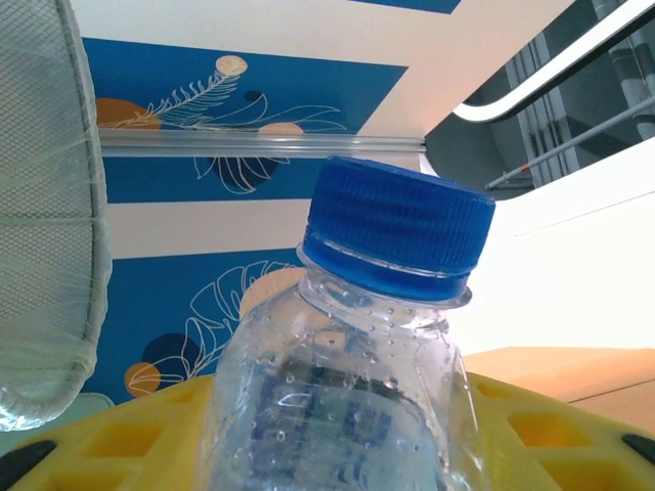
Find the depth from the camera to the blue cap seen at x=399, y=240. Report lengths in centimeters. Estimated at 7.6 cm.
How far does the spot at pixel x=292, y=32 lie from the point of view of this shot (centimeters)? Approximately 58.8 cm.
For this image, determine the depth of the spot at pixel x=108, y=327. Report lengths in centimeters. Approximately 73.4 cm.
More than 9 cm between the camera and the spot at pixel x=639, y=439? No.
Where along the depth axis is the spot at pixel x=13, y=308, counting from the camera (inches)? The depth is 10.4 in.
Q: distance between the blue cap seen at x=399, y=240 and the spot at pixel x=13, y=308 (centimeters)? About 29.5 cm apart.
